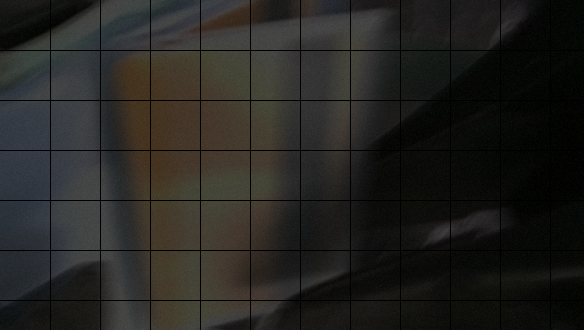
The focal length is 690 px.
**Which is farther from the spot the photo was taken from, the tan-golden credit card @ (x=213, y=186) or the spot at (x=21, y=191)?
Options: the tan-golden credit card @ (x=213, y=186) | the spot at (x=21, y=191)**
the tan-golden credit card @ (x=213, y=186)

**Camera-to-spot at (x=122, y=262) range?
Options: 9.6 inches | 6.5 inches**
6.5 inches

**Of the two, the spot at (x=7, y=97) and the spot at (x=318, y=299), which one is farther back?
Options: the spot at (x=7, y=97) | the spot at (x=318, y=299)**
the spot at (x=318, y=299)

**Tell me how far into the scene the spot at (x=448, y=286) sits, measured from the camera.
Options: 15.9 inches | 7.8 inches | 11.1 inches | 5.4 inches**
5.4 inches

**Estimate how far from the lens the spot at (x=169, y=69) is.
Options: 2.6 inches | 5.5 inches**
5.5 inches

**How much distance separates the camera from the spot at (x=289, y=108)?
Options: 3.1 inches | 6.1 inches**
6.1 inches

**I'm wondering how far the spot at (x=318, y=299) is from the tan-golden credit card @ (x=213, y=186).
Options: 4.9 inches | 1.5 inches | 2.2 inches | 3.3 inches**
1.5 inches

